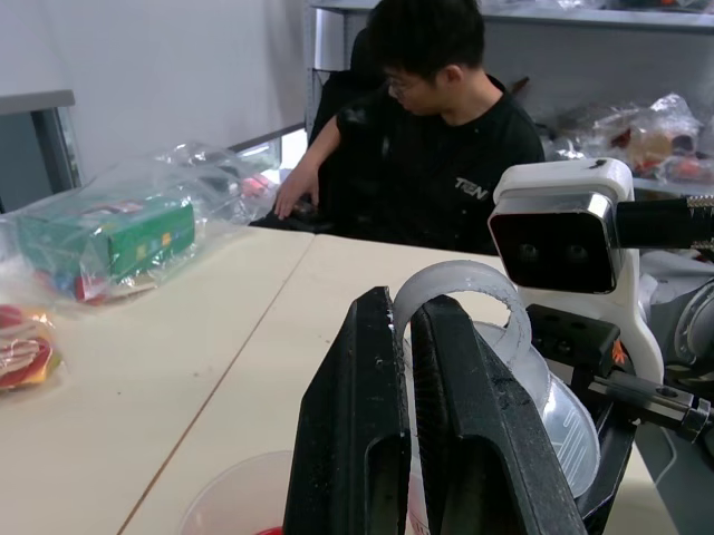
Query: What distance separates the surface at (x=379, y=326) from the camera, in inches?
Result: 3.0
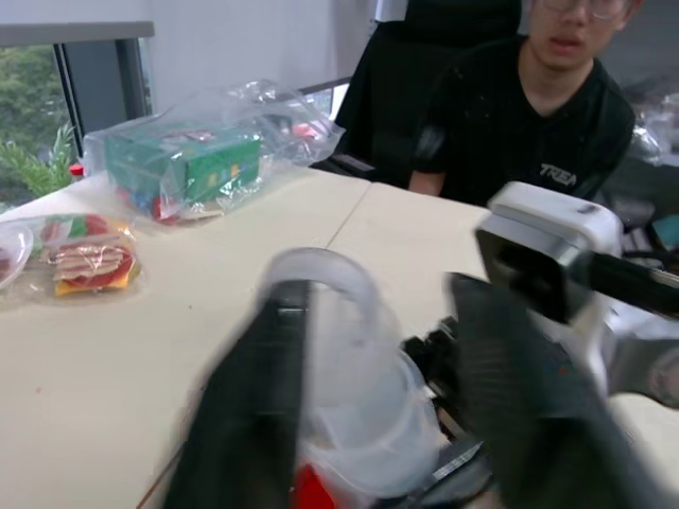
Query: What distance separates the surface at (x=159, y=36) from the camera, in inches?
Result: 35.2
